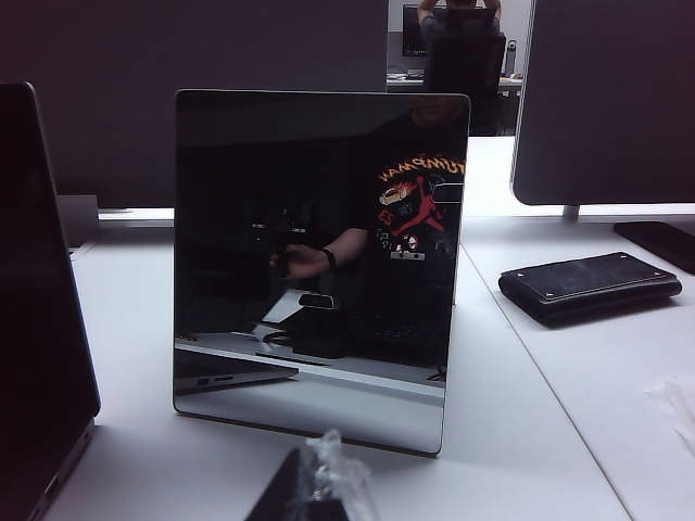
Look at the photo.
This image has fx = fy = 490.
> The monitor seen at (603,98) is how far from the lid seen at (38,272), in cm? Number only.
71.0
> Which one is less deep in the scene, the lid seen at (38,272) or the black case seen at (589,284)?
lid
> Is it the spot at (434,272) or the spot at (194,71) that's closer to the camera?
spot at (434,272)
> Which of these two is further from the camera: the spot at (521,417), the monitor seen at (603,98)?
monitor seen at (603,98)
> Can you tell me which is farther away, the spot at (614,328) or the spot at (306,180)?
spot at (614,328)
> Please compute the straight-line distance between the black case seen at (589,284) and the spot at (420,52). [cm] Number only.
365.2
